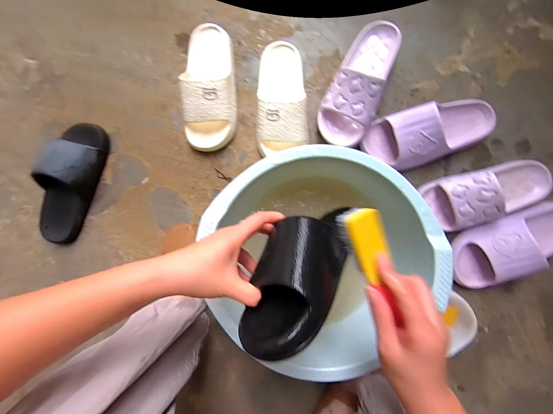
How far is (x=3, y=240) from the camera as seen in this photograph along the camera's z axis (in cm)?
54.3

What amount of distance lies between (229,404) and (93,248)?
456 mm

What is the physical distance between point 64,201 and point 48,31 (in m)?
0.393

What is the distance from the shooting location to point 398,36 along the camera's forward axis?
0.453 m

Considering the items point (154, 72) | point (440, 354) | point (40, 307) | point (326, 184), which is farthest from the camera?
point (154, 72)

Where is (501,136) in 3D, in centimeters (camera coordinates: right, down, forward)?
(46.0, -14.5, 48.7)

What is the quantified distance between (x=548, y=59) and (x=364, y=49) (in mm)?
388

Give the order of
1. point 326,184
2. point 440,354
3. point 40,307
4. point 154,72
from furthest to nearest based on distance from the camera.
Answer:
point 154,72 > point 326,184 > point 440,354 > point 40,307

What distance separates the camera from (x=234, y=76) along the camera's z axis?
1.686ft

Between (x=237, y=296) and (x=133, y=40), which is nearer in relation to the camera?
(x=237, y=296)

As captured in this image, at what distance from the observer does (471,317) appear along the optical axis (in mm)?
439

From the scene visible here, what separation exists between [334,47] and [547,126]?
1.473 ft

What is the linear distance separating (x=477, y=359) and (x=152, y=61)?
0.937 meters

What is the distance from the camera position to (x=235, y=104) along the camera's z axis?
50.2 centimetres

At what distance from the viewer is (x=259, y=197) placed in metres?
0.459

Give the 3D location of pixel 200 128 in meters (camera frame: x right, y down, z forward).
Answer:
(-0.154, -0.159, 0.482)

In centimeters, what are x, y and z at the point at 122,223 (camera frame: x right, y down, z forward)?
(-34.2, 3.7, 52.9)

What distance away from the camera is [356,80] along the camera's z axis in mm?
421

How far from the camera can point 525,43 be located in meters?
0.488

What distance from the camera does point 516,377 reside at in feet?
1.609

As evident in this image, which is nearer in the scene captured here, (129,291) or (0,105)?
(129,291)

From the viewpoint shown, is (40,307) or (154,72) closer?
(40,307)

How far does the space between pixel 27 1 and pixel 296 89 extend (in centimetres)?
64.3
